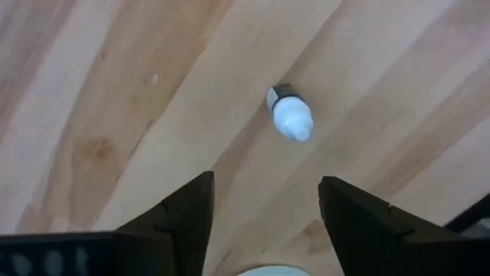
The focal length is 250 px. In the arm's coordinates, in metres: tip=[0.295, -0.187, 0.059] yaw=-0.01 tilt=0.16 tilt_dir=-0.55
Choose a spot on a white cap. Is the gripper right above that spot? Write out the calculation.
White cap: at (290, 118)
Going straight down, the gripper lands at: (252, 136)
Gap right in the image ≈ 0.011 m
Gap up in the image ≈ 0.026 m
Image right, in the arm's axes = (cos(yaw), sin(yaw)) = (cos(-0.01), sin(-0.01)) = (1.000, -0.010)
Image up, in the arm's axes = (-sin(yaw), cos(yaw)) = (0.010, 1.000)
Move = gap right × image right + gap up × image up = 0.011 × (1.000, -0.010) + 0.026 × (0.010, 1.000) = (0.011, 0.026) m
Goal = tip + move = (0.295, -0.187) + (0.011, 0.026) = (0.306, -0.161) m
Distance to move = √(0.011² + 0.026²) = 0.028 m
Lined up (within 0.02 m)? 0.028 ≥ 0.02, so no
